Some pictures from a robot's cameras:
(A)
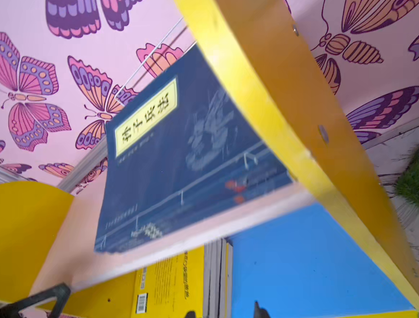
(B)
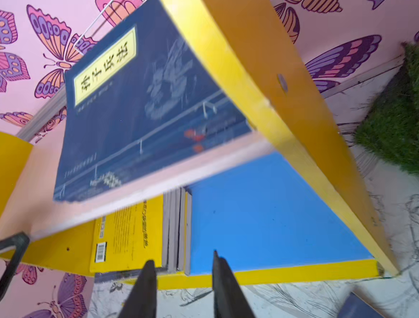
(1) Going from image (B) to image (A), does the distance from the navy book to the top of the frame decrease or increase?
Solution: increase
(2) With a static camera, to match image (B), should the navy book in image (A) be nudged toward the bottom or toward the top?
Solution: toward the top
